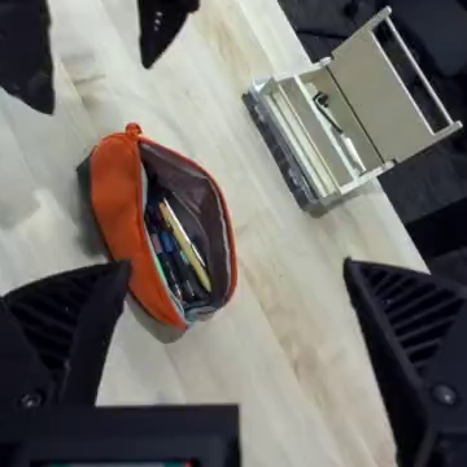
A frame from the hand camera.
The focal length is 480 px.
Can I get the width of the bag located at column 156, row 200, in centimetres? Close to 13.1 cm.
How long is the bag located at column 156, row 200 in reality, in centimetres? It's 21.7 cm long.
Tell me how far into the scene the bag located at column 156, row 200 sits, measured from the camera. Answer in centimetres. Maybe 52.9 cm.
